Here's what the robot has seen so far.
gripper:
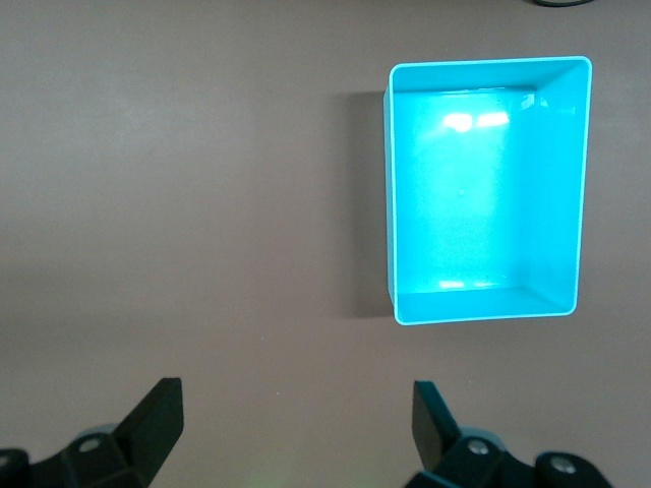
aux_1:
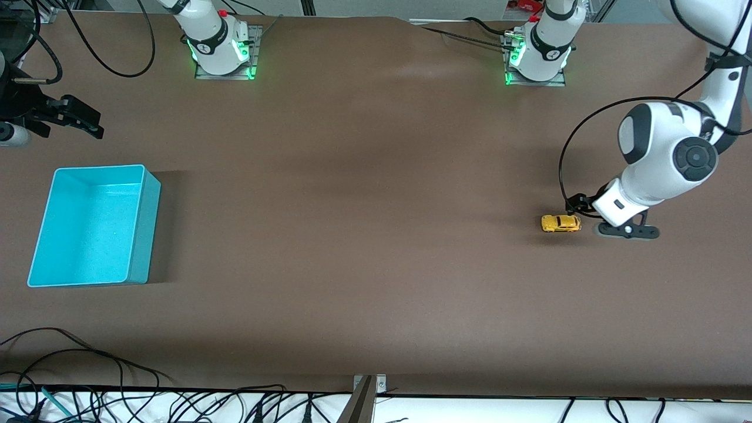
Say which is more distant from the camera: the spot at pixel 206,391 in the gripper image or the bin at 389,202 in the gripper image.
The spot at pixel 206,391 in the gripper image, by depth.
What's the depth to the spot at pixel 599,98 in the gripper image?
It's about 571 millimeters away.
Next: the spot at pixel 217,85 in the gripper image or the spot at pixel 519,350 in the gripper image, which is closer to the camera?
I'd say the spot at pixel 217,85 in the gripper image.
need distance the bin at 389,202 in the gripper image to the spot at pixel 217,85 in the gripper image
~294 millimeters
